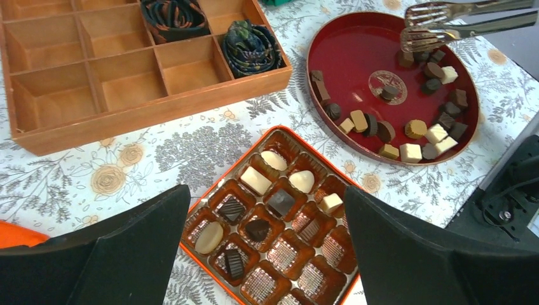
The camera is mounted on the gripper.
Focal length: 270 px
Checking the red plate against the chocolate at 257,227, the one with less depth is the chocolate.
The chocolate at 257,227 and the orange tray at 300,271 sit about 0.072 meters from each other.
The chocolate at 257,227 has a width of 0.028 meters.
